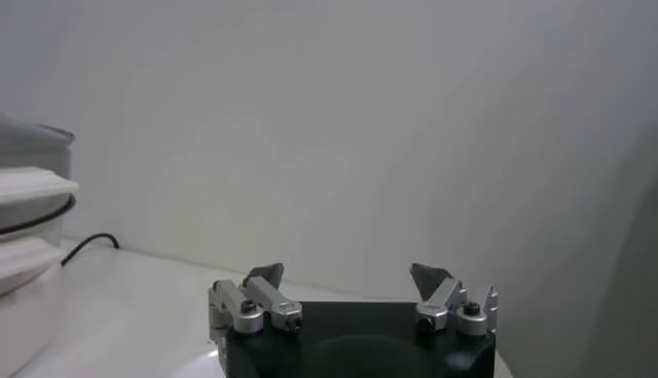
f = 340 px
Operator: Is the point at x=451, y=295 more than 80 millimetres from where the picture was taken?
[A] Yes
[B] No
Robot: A
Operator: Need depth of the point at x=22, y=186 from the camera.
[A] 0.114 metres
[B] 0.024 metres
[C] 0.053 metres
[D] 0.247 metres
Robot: D
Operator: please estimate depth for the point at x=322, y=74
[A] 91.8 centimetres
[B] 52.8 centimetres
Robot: B
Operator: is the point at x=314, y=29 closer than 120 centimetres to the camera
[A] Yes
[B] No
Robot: A
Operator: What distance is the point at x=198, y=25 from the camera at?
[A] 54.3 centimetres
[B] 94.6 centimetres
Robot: A
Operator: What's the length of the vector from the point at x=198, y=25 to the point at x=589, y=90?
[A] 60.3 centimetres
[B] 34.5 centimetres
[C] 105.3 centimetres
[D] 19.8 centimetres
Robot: A
